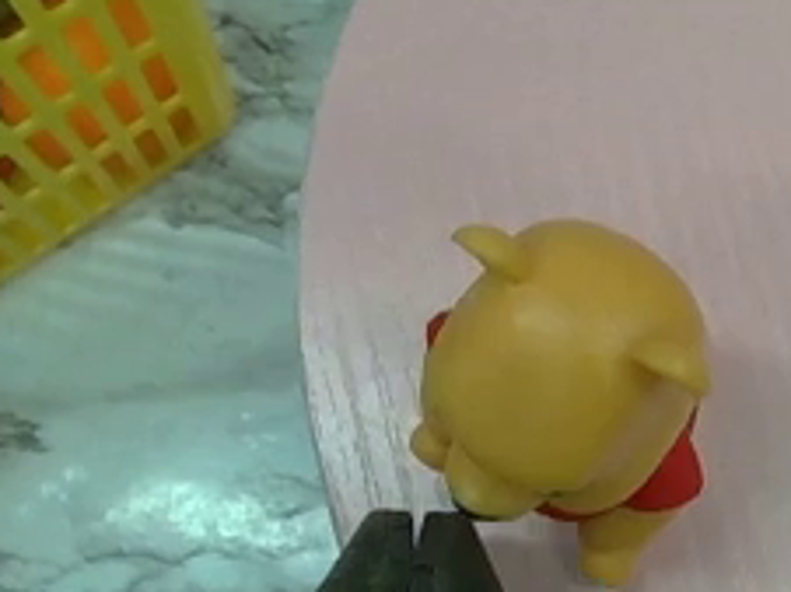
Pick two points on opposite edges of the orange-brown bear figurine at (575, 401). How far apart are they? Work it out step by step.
Physical size: about 2.3 cm
Edges: (422, 380), (693, 417)
Size in pixels = sqrt((693 - 422)^2 + (417 - 380)^2) = 274 px
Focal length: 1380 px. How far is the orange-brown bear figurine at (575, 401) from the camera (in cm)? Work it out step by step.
Depth = focal length * physical size / size in pixels = 1380 * 2.3 / 274 = 11.6 cm
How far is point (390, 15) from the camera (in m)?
0.169
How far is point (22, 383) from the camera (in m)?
0.542
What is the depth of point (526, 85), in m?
0.166
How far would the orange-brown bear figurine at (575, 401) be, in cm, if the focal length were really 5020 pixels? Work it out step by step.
Depth = focal length * physical size / size in pixels = 5020 * 2.3 / 274 = 42.1 cm
